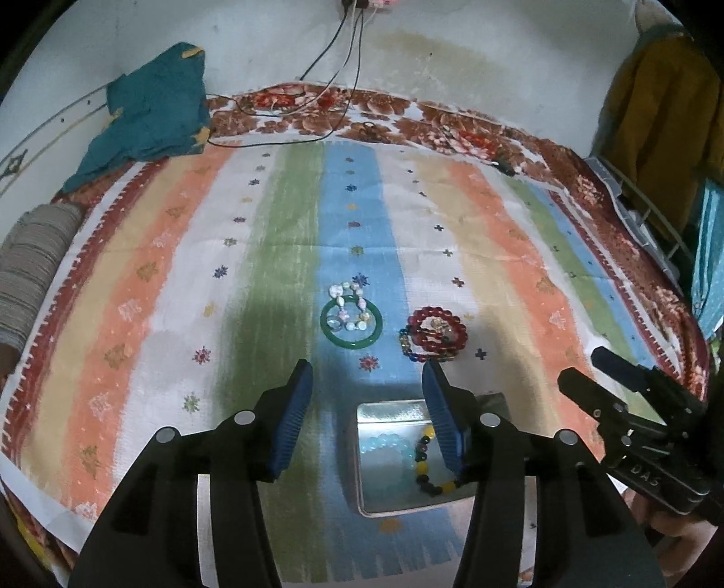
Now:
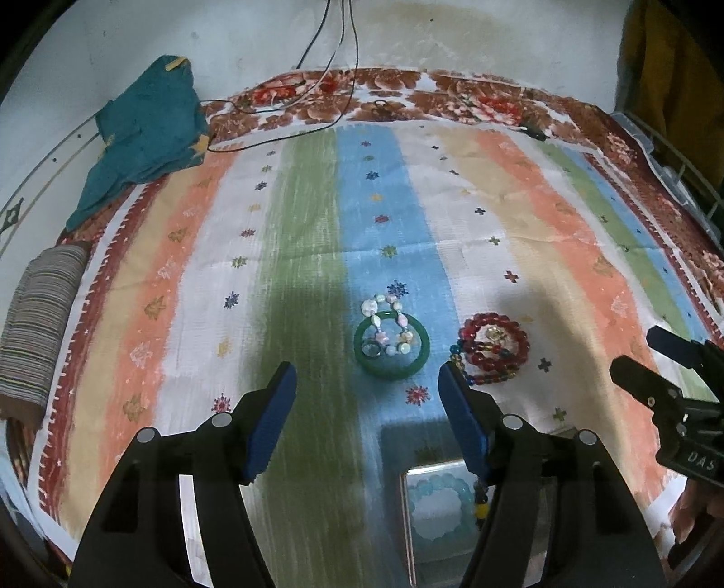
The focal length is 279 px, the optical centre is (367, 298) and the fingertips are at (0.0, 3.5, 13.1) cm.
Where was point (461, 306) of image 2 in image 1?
[412, 299]
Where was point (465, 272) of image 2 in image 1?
[419, 274]
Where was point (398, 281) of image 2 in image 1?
[362, 274]
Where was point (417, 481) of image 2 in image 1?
[368, 436]
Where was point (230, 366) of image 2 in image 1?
[213, 325]
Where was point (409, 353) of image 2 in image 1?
[365, 330]
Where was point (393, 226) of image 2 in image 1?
[363, 231]
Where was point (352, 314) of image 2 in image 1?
[321, 295]
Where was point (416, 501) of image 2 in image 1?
[364, 452]
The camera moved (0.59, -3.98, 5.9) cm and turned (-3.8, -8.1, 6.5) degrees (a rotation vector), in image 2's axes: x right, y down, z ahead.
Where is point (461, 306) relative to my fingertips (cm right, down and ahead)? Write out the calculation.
In image 1: (412, 299)
Lens distortion: small
Without the rotation = (412, 299) rotated by (3.8, 8.1, -6.5) degrees = (453, 273)
Disparity in y = 273 − 306 = -33 px
Pixels from centre = 273 − 298 = -25 px
Depth = (focal length × move down − pixels from centre × move ahead) / disparity = (279 × (-3.98) − (-25) × 5.9) / (-33) = (-1110.42 − (-147.5)) / (-33) = -962.92 / (-33) = 29.2 cm
Right of the camera ≈ 10.3 cm
Down from the camera ≈ 0.8 cm
Offset = (right, down, depth) − fingertips = (10.3, 0.8, 29.2) − (0.0, 3.5, 13.1) = (10.3, -2.7, 16.1) cm
Is that point where the fingertips would close? no
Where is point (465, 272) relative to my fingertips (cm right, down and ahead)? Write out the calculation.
In image 1: (419, 274)
Lens distortion: small
Without the rotation = (419, 274) rotated by (3.8, 8.1, -6.5) degrees = (457, 246)
Disparity in y = 246 − 272 = -26 px
Pixels from centre = 246 − 298 = -52 px
Depth = (focal length × move down − pixels from centre × move ahead) / disparity = (279 × (-3.98) − (-52) × 5.9) / (-26) = (-1110.42 − (-306.8)) / (-26) = -803.62 / (-26) = 30.9 cm
Right of the camera ≈ 11.5 cm
Down from the camera ≈ -3.0 cm
Offset = (right, down, depth) − fingertips = (11.5, -3.0, 30.9) − (0.0, 3.5, 13.1) = (11.5, -6.5, 17.8) cm
Is that point where the fingertips would close? no
